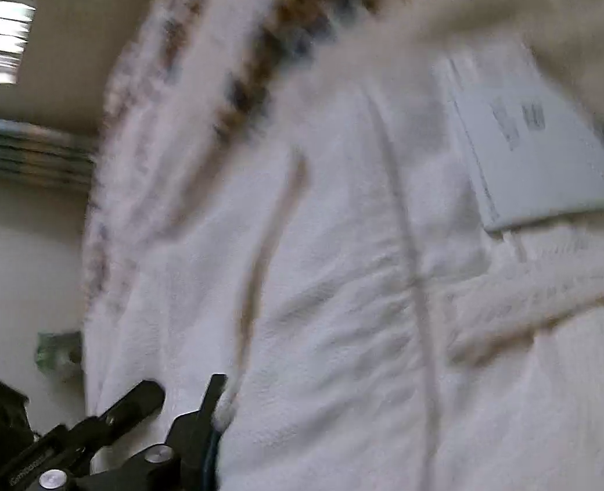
**is the camera less than 3.2 feet away from pixel (x=75, y=244)
Yes or no?**
no

**is the camera less than 10 feet away from pixel (x=49, y=154)
Yes or no?**
yes

**is the camera less than 10 feet away from pixel (x=47, y=186)
Yes or no?**
yes

**is the camera less than 8 feet away from pixel (x=58, y=286)
Yes or no?**
yes

**is the camera less than 2 feet away from pixel (x=64, y=391)
Yes or no?**
no

